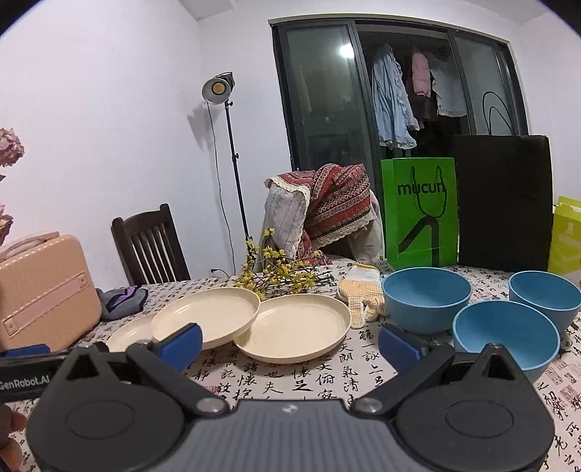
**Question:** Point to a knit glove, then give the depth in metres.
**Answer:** <361, 292>, 0.53 m

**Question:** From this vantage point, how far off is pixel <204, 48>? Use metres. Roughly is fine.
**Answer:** 1.61 m

